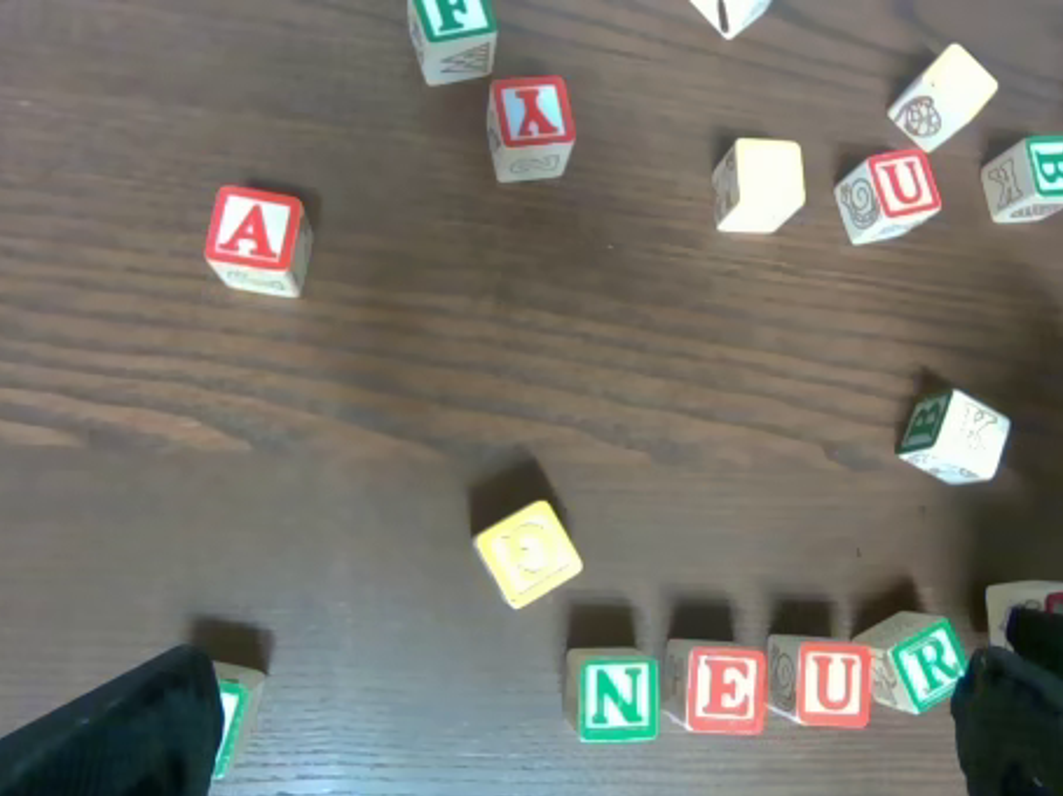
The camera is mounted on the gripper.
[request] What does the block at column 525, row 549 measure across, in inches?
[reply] 1.2 in
